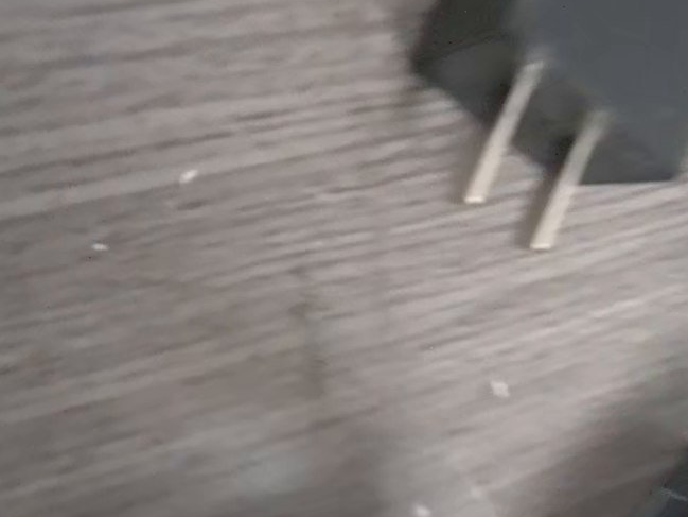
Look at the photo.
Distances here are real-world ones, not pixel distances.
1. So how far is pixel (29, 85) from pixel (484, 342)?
7.5 centimeters
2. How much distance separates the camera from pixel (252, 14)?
9.8 centimeters
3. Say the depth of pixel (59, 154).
8.9 centimeters
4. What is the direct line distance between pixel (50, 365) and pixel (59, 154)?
2.5 centimeters
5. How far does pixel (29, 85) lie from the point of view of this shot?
8.7 centimeters
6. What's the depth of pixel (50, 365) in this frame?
8.9 centimeters
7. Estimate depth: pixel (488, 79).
9.9 centimeters
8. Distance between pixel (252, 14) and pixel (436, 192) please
3.6 centimeters
